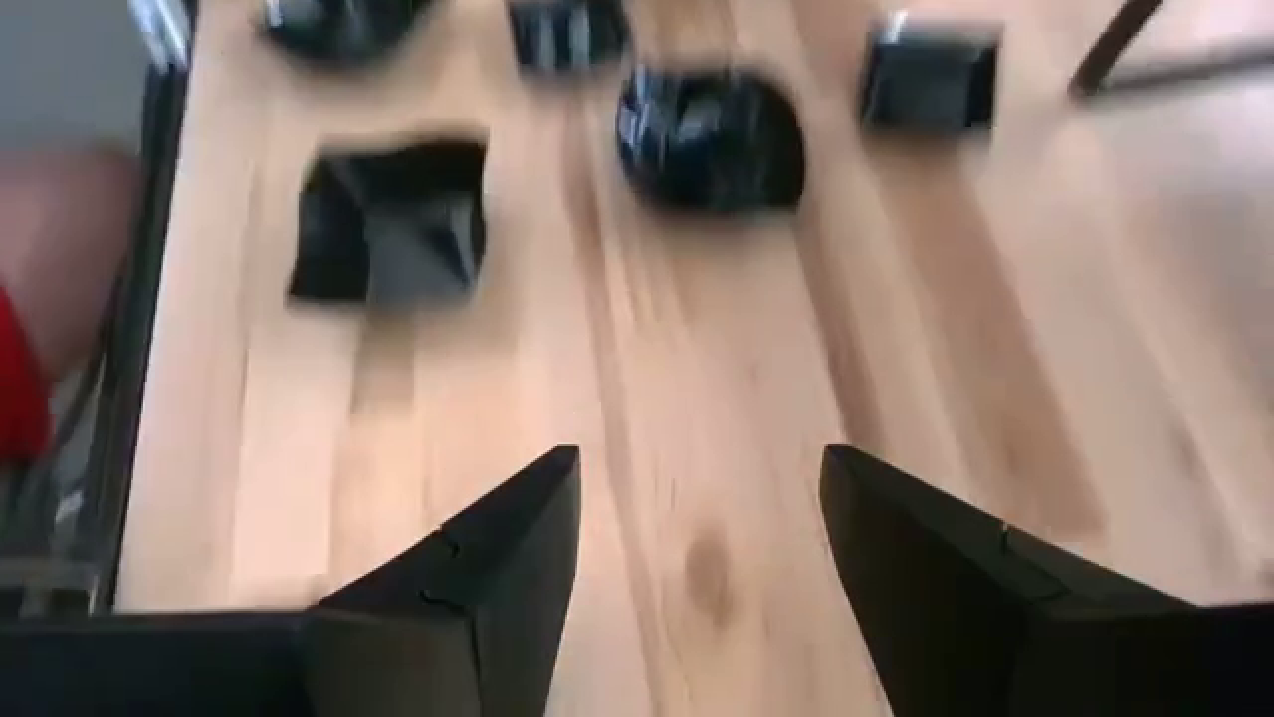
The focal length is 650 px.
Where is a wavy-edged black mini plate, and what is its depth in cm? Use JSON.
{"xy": [709, 140], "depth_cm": 28.6}
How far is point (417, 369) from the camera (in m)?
0.296
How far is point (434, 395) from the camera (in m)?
0.290
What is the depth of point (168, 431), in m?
0.298
